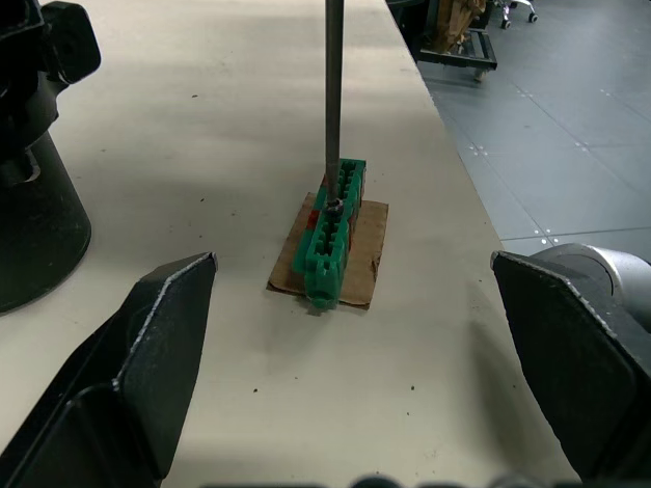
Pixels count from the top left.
1. Can you tell me which is farther away, the spot at (571, 279) or the small green block at (331, 232)?
small green block at (331, 232)
2. Can you tell me which is farther away, the spot at (495, 444) or the spot at (157, 322)?
spot at (495, 444)
3. Can you tell me which is farther away, the spot at (520, 269) or the spot at (234, 188)?
spot at (234, 188)
4. The spot at (328, 395) and the small green block at (331, 232): distance, in inches? Digits only.
1.7
5. how far apart the spot at (495, 444) and the spot at (157, 322)
Give it in inches. Digits only.
2.9
6. what is distance of the spot at (410, 467) to the camera
Give it in inches. Digits only.
3.3
